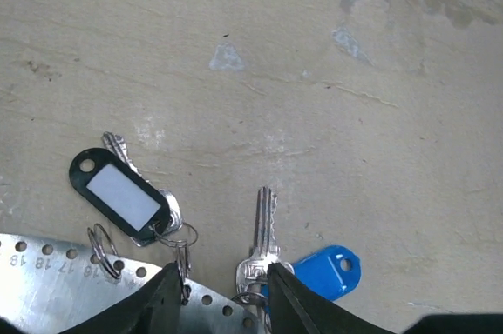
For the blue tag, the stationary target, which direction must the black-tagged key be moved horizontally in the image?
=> right
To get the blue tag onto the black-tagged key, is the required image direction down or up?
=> up
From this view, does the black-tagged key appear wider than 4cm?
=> no
